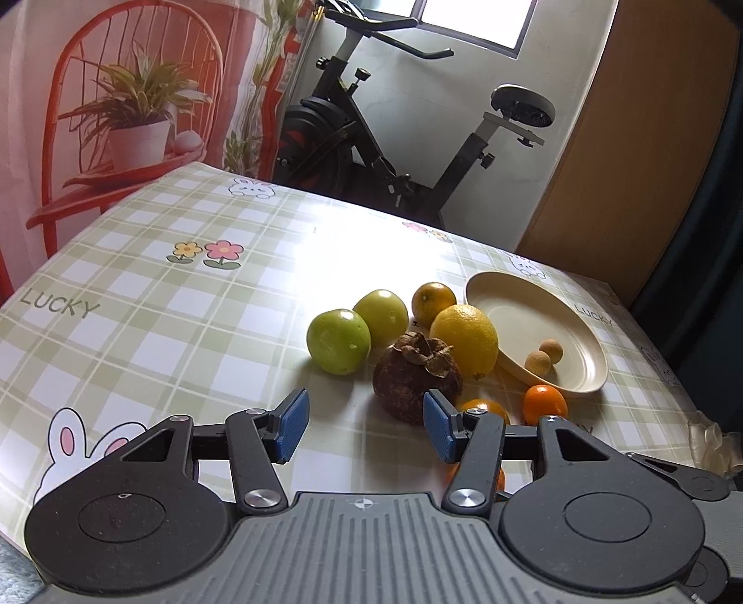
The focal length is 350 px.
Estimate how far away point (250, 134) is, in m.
0.939
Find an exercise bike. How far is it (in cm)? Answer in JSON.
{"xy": [321, 131], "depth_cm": 113.0}
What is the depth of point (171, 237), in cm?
33.1
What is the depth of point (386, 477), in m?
0.201
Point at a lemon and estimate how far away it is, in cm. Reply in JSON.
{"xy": [463, 325], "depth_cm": 26.5}
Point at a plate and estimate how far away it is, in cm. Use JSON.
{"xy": [524, 313], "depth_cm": 40.2}
